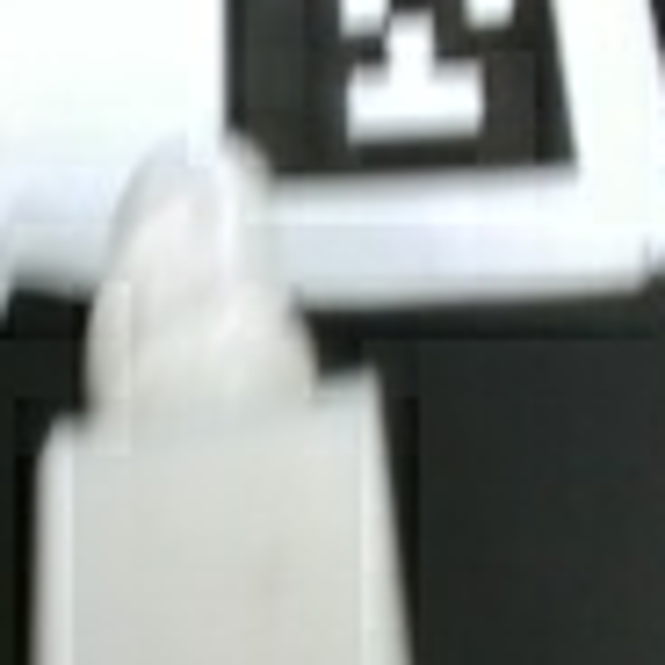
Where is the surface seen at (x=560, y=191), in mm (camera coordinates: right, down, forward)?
(30, -10, 157)

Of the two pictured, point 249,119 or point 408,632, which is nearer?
point 408,632

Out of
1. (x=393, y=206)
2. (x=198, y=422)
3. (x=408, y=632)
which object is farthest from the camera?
(x=393, y=206)

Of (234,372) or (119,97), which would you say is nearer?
(234,372)

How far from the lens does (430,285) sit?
149 millimetres

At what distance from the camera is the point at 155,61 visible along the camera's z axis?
163 millimetres

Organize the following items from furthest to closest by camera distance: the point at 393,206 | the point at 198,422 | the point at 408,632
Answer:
1. the point at 393,206
2. the point at 408,632
3. the point at 198,422

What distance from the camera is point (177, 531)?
96mm

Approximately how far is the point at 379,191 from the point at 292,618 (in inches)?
2.62

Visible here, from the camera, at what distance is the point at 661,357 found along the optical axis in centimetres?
14.7

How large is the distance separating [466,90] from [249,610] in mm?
80

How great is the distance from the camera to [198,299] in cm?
11.4

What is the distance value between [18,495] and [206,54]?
50mm

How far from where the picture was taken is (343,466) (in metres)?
0.10

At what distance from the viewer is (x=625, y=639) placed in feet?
0.43

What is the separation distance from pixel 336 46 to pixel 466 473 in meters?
0.04

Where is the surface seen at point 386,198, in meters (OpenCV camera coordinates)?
(0.007, -0.010, 0.155)

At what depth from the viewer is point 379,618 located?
3.71 inches

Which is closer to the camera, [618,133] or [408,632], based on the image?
[408,632]

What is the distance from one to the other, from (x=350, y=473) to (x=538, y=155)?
6.8 cm

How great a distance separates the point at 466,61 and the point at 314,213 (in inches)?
1.08

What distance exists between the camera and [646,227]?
0.508 feet

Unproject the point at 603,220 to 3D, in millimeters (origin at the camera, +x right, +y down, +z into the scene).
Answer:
(35, -8, 155)
